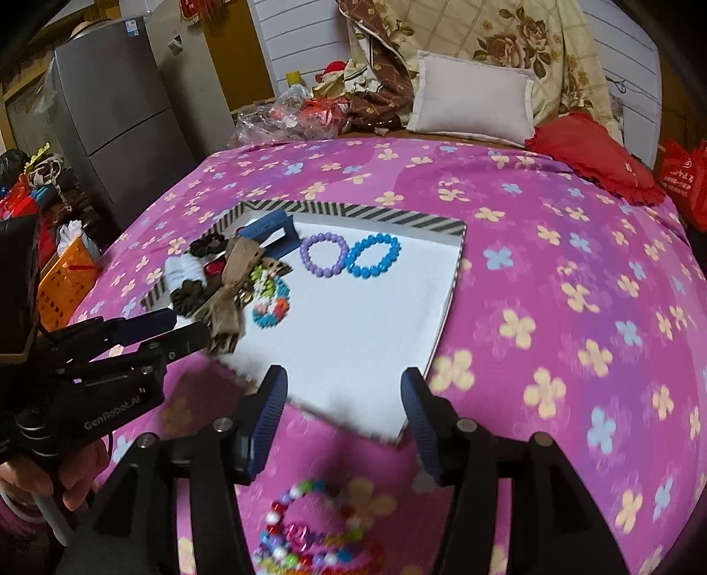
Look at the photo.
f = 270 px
| spatial distance the surface at (555, 220) to the surface at (233, 205) | 56.5 cm. |
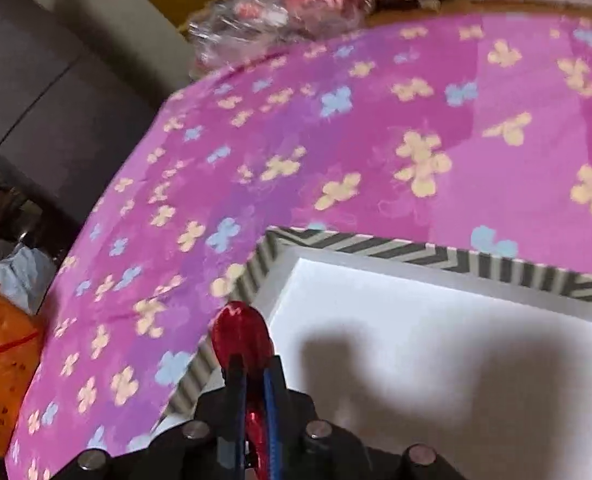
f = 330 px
| spatial distance the surface at (179, 371) to the surface at (149, 241) | 20.2 cm. |
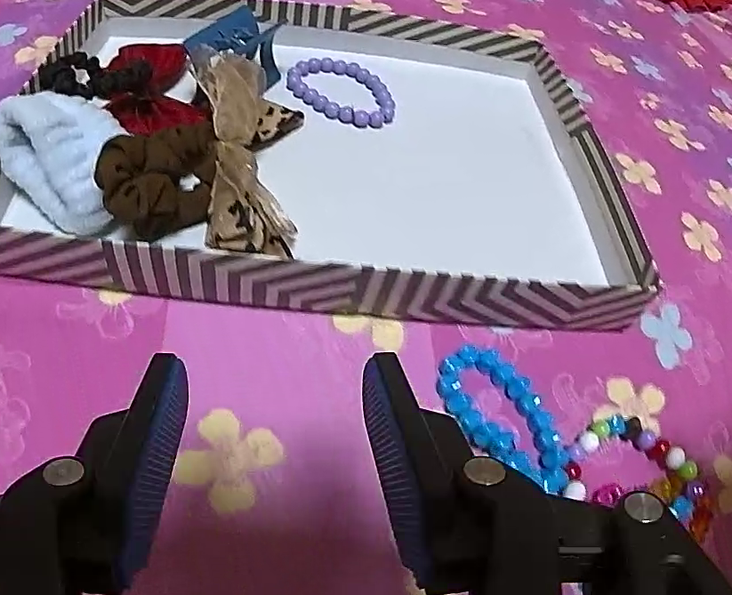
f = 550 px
| spatial distance the surface at (483, 153) to the surface at (171, 559) | 27.7 cm. |
